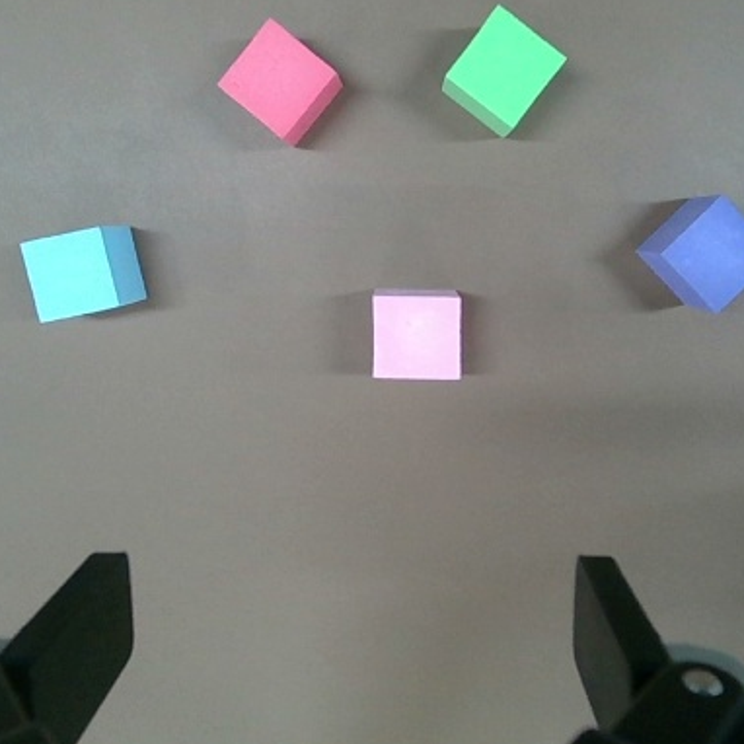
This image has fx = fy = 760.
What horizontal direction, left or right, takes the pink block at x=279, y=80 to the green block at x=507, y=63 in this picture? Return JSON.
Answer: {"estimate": "right"}
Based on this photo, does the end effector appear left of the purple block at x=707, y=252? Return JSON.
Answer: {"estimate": true}
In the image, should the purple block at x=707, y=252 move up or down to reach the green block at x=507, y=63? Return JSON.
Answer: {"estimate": "up"}
